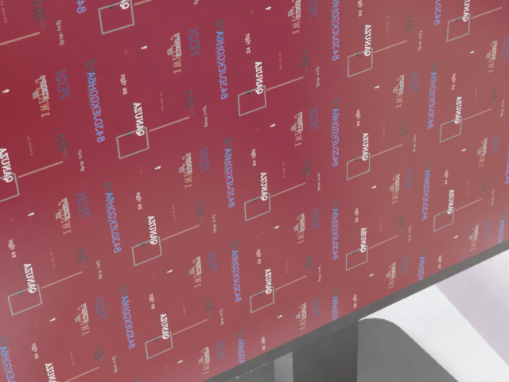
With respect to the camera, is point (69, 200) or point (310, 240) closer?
point (69, 200)

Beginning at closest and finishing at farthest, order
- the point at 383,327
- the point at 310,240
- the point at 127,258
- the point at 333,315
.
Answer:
the point at 127,258
the point at 310,240
the point at 333,315
the point at 383,327

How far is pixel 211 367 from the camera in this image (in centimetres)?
68.2

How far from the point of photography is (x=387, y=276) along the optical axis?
73.2cm

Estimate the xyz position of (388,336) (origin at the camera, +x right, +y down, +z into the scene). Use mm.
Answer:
(108, 117, 870)

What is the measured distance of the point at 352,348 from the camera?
0.768m

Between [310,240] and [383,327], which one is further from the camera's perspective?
[383,327]

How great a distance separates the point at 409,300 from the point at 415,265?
18.2 centimetres

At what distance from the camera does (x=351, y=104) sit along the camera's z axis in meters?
0.633

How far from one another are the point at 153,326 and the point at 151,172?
0.107 m

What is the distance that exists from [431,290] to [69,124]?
0.476 meters

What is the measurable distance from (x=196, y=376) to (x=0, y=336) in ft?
0.480

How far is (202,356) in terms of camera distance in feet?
2.205

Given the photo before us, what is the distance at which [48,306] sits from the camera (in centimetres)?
58.6

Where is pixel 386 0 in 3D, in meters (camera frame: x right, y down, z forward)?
(0.074, -0.107, 0.607)

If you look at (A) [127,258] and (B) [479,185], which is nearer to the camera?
(A) [127,258]

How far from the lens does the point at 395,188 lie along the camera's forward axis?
69.1 cm

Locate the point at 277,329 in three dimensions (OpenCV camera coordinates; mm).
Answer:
(15, 90, 698)

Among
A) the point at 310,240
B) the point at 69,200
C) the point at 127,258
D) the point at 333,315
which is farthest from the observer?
the point at 333,315

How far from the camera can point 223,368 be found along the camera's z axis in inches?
27.11

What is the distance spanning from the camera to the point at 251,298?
26.39 inches

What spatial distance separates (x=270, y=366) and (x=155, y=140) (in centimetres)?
33.0

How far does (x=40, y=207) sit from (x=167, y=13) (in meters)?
0.118
